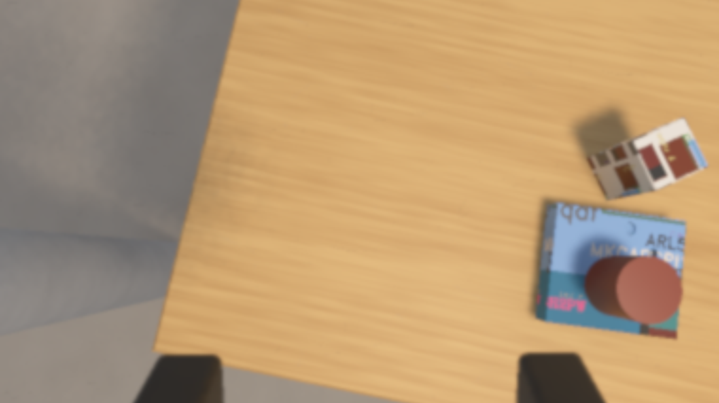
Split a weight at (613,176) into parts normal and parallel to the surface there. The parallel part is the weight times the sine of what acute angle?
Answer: 90°.
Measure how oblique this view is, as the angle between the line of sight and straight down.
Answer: 4°.
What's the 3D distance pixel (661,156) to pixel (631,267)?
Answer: 66 millimeters.
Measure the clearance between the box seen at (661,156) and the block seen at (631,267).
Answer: 8 millimeters.
